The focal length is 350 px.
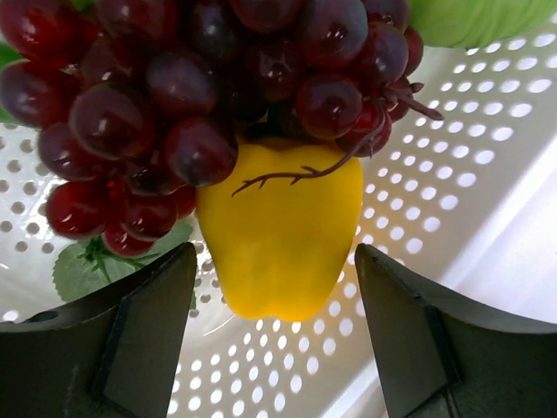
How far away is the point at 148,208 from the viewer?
11.7cm

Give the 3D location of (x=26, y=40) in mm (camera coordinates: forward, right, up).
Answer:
(94, -67, 45)

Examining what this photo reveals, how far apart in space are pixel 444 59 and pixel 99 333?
0.670ft

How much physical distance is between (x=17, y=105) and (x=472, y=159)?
166 mm

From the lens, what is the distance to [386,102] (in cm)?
11.2

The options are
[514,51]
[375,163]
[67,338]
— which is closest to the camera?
[67,338]

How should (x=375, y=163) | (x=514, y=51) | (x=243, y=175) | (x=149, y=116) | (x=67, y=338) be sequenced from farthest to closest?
1. (x=375, y=163)
2. (x=514, y=51)
3. (x=243, y=175)
4. (x=149, y=116)
5. (x=67, y=338)

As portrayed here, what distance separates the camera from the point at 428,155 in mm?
169

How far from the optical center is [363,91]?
0.109 metres

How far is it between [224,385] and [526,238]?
225mm

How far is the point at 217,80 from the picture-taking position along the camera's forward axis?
99 mm

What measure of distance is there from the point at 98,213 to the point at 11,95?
4.2 centimetres

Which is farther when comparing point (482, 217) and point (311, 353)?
point (311, 353)

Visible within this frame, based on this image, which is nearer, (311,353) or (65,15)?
(65,15)

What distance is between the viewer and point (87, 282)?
18.6 cm

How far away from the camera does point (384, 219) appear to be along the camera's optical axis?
0.556 feet

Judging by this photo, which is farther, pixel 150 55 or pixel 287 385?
pixel 287 385

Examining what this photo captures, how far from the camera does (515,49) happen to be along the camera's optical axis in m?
0.157

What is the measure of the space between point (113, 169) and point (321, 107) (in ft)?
0.212

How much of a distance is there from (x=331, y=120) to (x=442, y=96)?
112 mm

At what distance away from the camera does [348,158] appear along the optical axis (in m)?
0.121

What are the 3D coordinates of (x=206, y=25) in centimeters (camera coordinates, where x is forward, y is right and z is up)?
(9.5, -2.0, 5.0)

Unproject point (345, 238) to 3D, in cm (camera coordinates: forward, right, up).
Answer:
(13.4, 2.6, -1.1)
